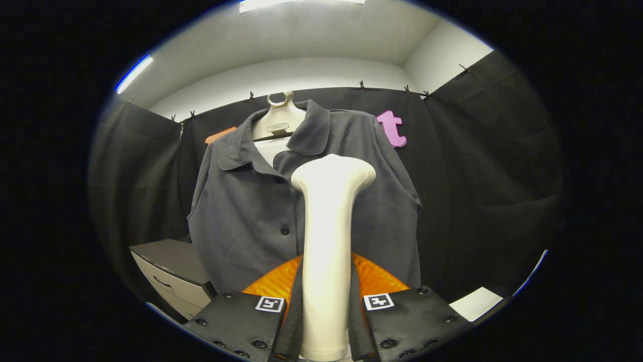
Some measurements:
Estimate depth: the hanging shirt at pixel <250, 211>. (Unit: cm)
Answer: 25.4 cm
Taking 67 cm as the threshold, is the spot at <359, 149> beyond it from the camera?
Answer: no
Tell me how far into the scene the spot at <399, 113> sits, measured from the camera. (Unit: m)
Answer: 0.946 m
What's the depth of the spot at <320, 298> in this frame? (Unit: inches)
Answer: 3.1 in
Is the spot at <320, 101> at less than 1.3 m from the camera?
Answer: yes
